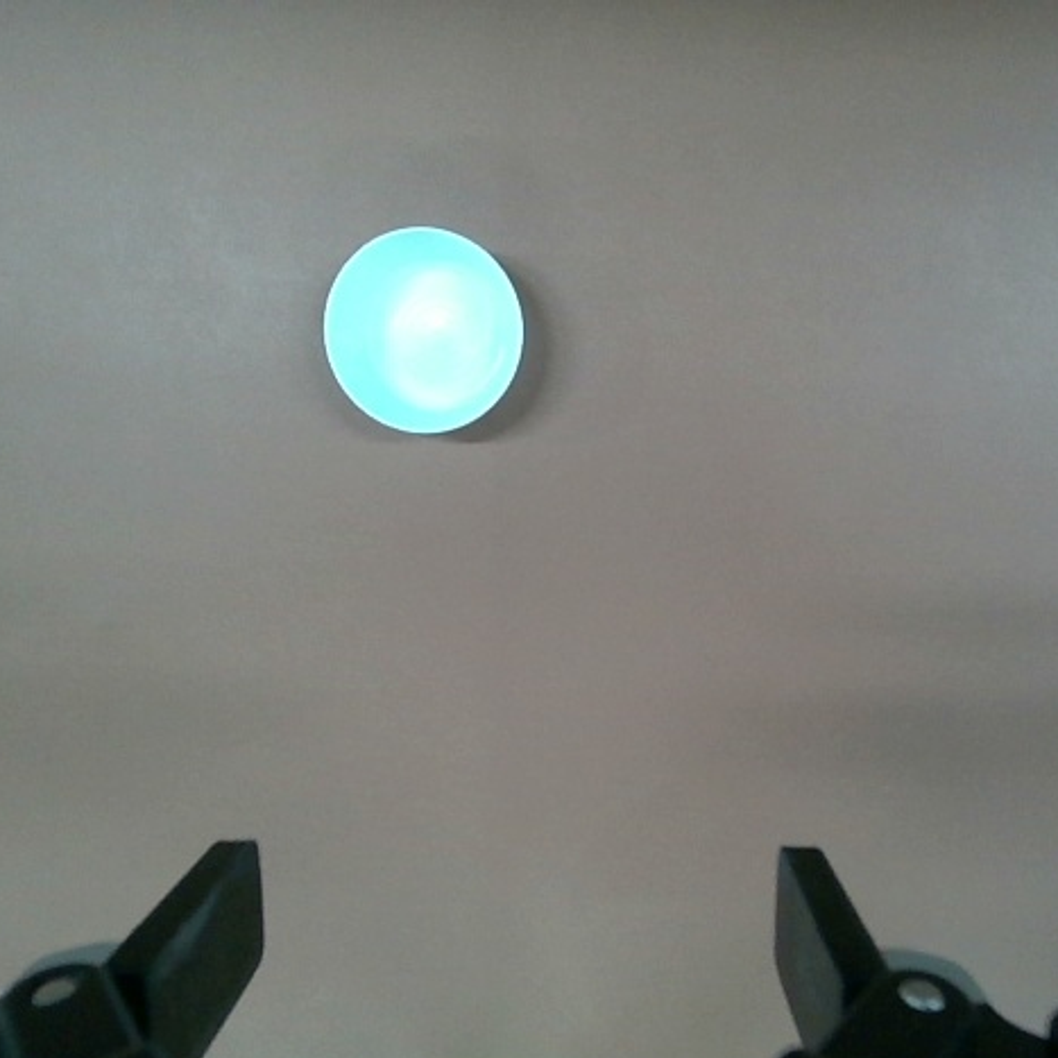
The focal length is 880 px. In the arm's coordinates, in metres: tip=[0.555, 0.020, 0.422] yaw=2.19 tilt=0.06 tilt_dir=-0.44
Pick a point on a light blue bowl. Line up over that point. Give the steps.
Light blue bowl: at (422, 316)
Spot straight below the gripper: (598, 543)
Gap right in the image ~ -0.110 m
Gap up in the image ~ 0.147 m
Image right, in the arm's axes = (cos(yaw), sin(yaw)) = (cos(2.19), sin(2.19)) = (-0.580, 0.814)
Image up, in the arm's axes = (-sin(yaw), cos(yaw)) = (-0.814, -0.580)
Move = gap right * image right + gap up * image up = -0.110 * (-0.580, 0.814) + 0.147 * (-0.814, -0.580) = (-0.056, -0.175) m
Goal = tip + move = (0.555, 0.020) + (-0.056, -0.175) = (0.499, -0.155) m
Distance to move = sqrt((-0.056)**2 + (-0.175)**2) = 0.184 m
Already lined up (within 0.02 m)? 0.184 >= 0.02, so no
